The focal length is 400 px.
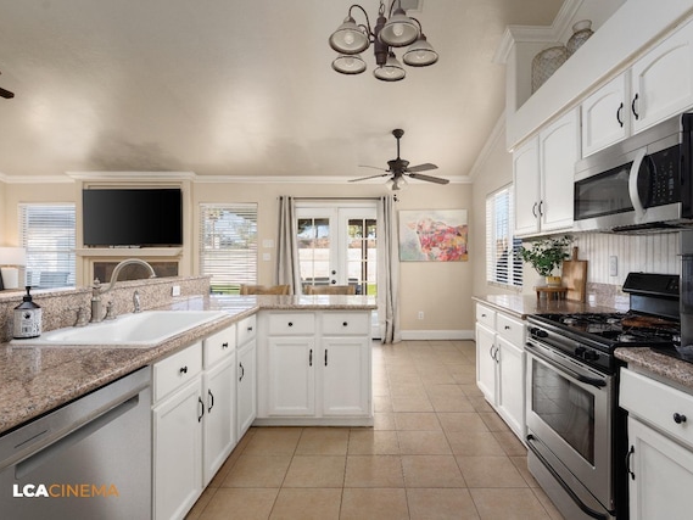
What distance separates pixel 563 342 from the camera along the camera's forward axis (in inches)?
75.6

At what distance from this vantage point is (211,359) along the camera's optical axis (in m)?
2.16

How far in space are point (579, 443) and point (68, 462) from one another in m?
1.93

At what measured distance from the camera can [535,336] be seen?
2.24 metres

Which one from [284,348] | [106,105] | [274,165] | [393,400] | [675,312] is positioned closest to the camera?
[675,312]

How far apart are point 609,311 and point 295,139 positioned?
3815mm

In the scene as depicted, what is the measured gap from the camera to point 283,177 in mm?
5941

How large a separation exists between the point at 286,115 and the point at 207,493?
3650 mm

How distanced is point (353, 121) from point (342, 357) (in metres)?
2.77

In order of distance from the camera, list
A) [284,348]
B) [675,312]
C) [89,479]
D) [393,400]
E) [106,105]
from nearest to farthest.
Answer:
1. [89,479]
2. [675,312]
3. [284,348]
4. [393,400]
5. [106,105]

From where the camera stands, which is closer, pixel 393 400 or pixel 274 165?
pixel 393 400

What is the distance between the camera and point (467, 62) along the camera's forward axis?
144 inches

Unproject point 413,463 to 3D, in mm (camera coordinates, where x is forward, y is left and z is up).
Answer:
(2437, -409, -1233)

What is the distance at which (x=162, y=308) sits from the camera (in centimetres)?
282

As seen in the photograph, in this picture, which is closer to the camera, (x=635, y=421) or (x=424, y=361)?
(x=635, y=421)

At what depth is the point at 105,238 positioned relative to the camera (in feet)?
19.3

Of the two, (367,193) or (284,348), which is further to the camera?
(367,193)

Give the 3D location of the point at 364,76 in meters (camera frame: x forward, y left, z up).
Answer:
(3.84, -0.18, 1.75)

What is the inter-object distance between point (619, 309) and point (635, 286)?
0.31 m

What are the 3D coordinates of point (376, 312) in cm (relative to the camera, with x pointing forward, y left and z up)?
(597, -46, -77)

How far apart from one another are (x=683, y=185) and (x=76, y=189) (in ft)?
22.6

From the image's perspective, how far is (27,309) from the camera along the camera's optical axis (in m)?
1.70

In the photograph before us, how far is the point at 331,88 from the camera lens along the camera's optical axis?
401 cm
